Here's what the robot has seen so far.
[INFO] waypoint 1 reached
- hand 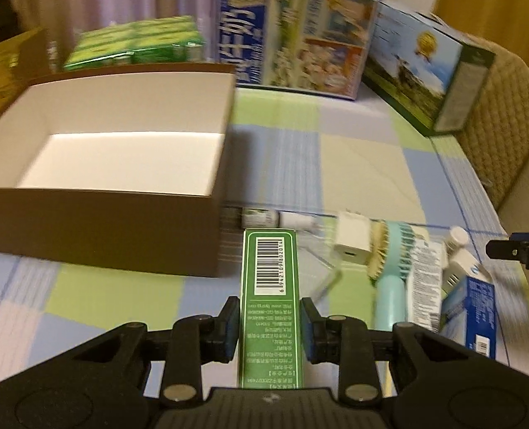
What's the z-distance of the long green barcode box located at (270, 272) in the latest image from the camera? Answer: 149 mm
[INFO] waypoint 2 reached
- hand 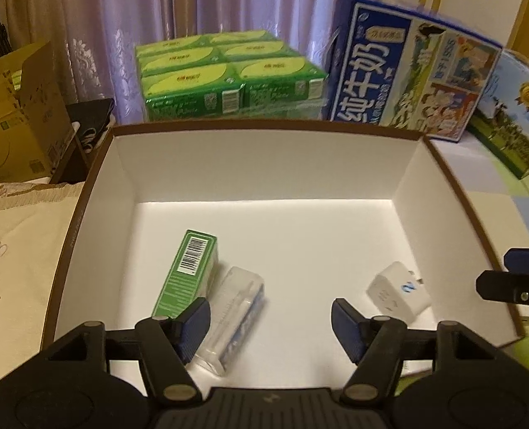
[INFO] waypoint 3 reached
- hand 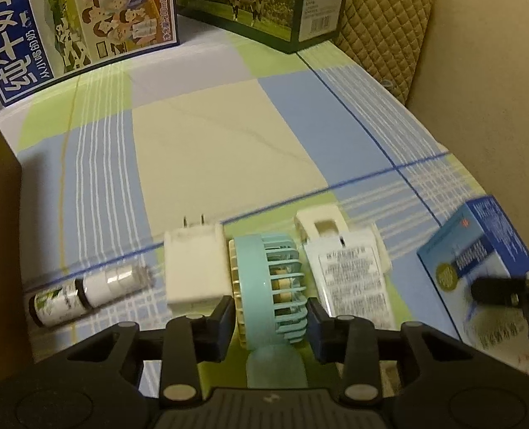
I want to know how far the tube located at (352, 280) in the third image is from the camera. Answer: 171 mm
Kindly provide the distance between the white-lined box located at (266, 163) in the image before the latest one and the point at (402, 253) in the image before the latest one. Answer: 195 mm
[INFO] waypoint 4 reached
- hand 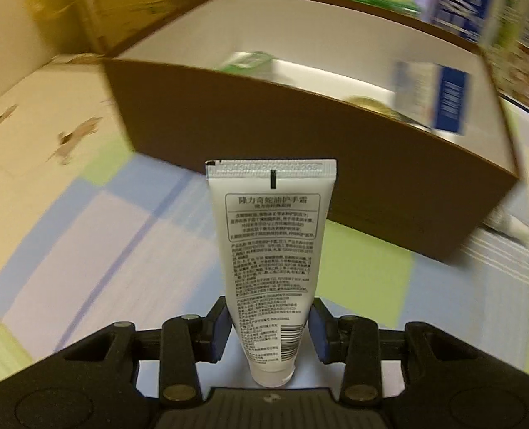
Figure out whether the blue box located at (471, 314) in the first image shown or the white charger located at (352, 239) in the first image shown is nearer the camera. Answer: the blue box
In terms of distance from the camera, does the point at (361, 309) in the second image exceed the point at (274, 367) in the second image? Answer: yes
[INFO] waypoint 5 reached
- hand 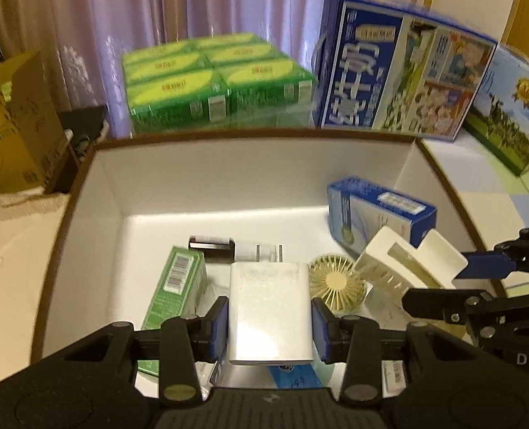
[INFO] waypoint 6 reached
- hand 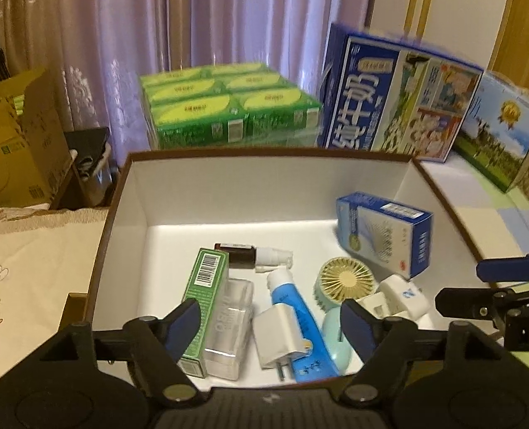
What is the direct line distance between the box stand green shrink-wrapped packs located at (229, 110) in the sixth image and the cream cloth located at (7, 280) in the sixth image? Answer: 716 mm
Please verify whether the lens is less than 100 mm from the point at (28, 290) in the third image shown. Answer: no
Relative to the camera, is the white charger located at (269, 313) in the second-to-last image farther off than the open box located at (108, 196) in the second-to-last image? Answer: no
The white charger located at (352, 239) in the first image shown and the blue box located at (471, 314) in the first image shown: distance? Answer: 150 mm
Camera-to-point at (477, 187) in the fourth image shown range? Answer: 166 mm
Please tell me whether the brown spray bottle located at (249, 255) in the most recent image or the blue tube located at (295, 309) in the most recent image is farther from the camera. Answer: the brown spray bottle
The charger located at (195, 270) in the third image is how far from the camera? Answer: 183 mm
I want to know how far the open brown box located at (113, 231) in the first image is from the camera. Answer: 252 mm
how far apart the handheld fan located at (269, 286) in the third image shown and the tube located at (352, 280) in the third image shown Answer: 62 mm
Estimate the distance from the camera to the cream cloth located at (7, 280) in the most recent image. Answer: 595 mm
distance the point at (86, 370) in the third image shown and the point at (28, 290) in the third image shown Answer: 191 mm
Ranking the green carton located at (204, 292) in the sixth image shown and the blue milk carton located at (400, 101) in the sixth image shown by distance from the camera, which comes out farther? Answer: the blue milk carton
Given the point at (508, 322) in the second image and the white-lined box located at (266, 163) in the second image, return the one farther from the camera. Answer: the white-lined box located at (266, 163) in the second image
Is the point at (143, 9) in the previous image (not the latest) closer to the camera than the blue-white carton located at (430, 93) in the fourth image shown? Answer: no
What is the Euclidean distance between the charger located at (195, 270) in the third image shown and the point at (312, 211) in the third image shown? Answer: 87 mm
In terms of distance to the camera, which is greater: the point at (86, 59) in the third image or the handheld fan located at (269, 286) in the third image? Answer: the point at (86, 59) in the third image
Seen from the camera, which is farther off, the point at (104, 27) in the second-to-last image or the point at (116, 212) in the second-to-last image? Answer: the point at (104, 27) in the second-to-last image
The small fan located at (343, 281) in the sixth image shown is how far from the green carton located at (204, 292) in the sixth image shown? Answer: 147 mm
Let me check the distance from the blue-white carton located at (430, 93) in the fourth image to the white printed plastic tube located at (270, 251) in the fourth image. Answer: 242 mm
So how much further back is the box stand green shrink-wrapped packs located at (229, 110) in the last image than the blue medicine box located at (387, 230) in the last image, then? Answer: 133 mm
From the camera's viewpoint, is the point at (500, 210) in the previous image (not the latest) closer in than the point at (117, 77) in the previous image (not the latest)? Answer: yes
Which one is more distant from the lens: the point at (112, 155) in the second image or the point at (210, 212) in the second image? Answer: the point at (210, 212) in the second image
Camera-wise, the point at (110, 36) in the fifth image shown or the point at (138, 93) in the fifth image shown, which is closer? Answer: the point at (138, 93) in the fifth image shown
